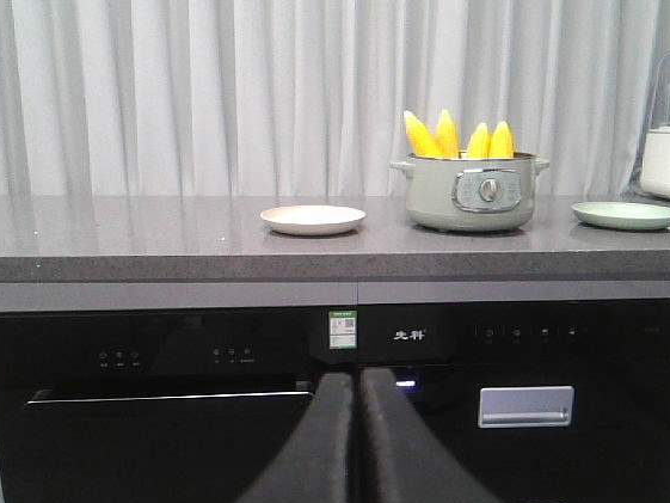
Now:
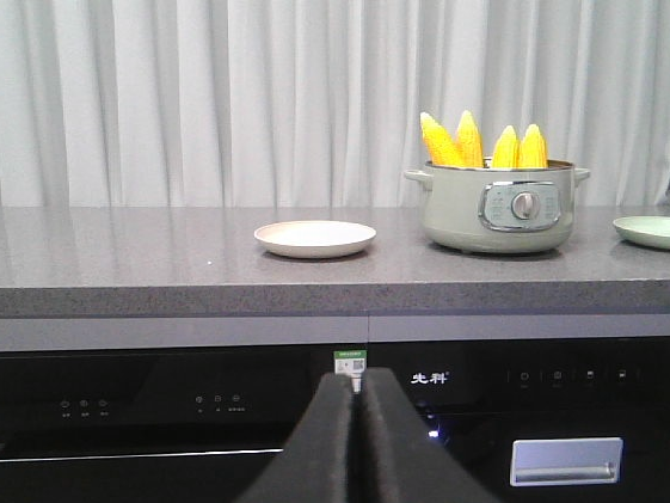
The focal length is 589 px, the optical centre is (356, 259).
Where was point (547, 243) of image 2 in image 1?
[511, 222]
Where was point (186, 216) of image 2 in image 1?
[198, 202]
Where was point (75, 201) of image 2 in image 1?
[97, 190]
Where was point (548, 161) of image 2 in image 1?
[515, 153]
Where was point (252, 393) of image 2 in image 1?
[260, 347]
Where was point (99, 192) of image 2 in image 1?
[119, 183]
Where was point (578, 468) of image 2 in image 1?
[536, 413]
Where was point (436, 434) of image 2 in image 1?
[413, 383]
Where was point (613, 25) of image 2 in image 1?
[579, 33]
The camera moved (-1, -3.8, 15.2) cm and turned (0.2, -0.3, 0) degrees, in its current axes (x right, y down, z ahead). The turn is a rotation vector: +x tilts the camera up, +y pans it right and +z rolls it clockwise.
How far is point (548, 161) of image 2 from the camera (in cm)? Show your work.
Same point in image 1: (515, 153)
Lens distortion: small
Without the rotation = (515, 153) rotated by (-0.2, 0.3, 0) degrees = (518, 155)
Disparity in x = 518 - 548 = -30 px
Pixels from centre = 518 - 356 = 162 px
Depth = (focal length × move right - pixels from centre × move ahead) / disparity = (589 × (-1) - 162 × 15.2) / (-30) = (-589 - 2462.4) / (-30) = -3051.4 / (-30) = 101.7 cm
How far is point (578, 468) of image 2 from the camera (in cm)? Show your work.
Same point in image 1: (536, 413)
Lens distortion: small
Without the rotation = (536, 413) rotated by (-0.2, 0.3, 0) degrees = (540, 415)
Disparity in y = 415 - 468 = -53 px
Pixels from centre = 415 - 259 = 156 px
Depth = (focal length × move down - pixels from centre × move ahead) / disparity = (589 × (-3.8) - 156 × 15.2) / (-53) = (-2238.2 - 2371.2) / (-53) = -4609.4 / (-53) = 87.0 cm
